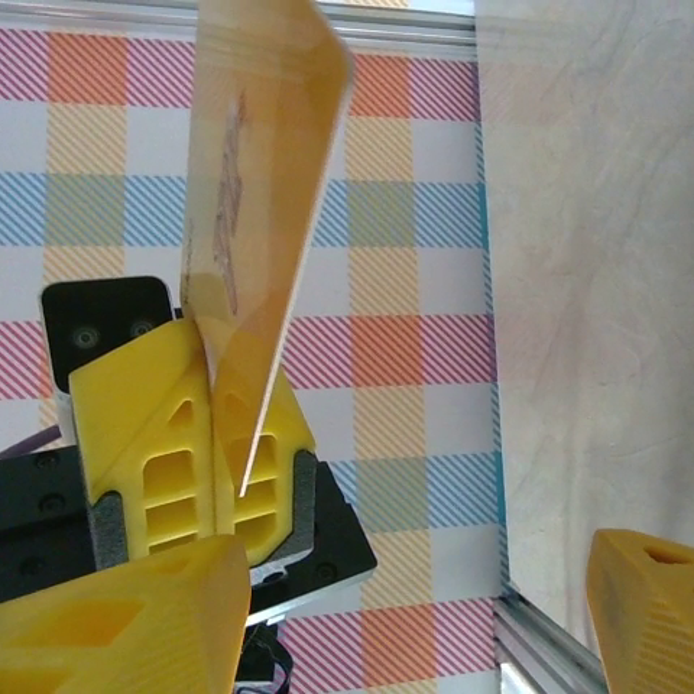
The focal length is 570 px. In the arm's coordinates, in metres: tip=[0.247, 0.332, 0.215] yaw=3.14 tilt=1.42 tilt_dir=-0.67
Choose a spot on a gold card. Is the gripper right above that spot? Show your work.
Gold card: at (273, 68)
Spot straight below the gripper: right of the picture
Gap right in the picture ≈ 0.035 m, after correcting for the viewing angle (in raw pixels, the point is left of the landing spot)
Gap up in the picture ≈ 0.062 m
Picture right, in the arm's axes = (cos(yaw), sin(yaw)) = (cos(3.14), sin(3.14)) = (-1.000, 0.002)
Picture up, in the arm's axes = (-sin(yaw), cos(yaw)) = (-0.002, -1.000)
Move = gap right * picture right + gap up * picture up = 0.035 * (-1.000, 0.002) + 0.062 * (-0.002, -1.000) = (-0.035, -0.062) m
New position = tip + move = (0.247, 0.332) + (-0.035, -0.062) = (0.212, 0.270) m
Distance to move = sqrt((-0.035)^2 + (-0.062)^2) = 0.071 m
Lined up (within 0.02 m)? 0.071 >= 0.02, so no
